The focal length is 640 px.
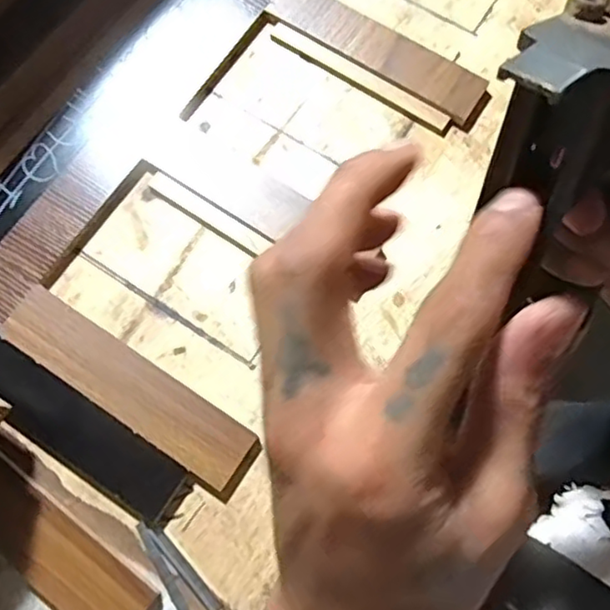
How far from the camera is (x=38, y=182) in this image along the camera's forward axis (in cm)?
67.9

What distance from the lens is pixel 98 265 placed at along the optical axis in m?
0.676

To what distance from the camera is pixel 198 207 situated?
26.96 inches

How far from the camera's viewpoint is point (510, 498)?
17.3 cm

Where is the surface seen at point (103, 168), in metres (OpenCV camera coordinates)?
(-0.219, -0.149, 0.687)

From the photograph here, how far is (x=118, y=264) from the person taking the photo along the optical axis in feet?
2.222

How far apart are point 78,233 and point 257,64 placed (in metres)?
0.285

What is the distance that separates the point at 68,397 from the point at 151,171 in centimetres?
25.1

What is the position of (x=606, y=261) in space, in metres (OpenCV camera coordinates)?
(0.105, -0.016, 0.223)

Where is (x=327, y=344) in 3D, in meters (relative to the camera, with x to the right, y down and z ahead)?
(0.006, 0.010, 0.170)

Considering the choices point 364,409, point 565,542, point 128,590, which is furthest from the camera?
point 128,590

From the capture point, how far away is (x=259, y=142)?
0.711 m

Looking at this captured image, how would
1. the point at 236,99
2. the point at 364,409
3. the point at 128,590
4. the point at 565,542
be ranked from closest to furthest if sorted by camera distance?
1. the point at 364,409
2. the point at 565,542
3. the point at 128,590
4. the point at 236,99

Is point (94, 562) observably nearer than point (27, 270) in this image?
Yes

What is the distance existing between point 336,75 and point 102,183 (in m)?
0.294

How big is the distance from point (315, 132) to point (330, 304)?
58.2 centimetres

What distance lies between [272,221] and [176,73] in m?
0.208

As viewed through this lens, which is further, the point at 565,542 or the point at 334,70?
the point at 334,70

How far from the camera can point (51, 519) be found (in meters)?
0.597

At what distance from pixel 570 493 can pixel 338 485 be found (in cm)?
18.1

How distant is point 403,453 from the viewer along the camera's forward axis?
15.7 cm

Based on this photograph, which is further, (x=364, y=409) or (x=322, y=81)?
(x=322, y=81)

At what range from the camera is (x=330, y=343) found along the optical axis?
17.1 centimetres
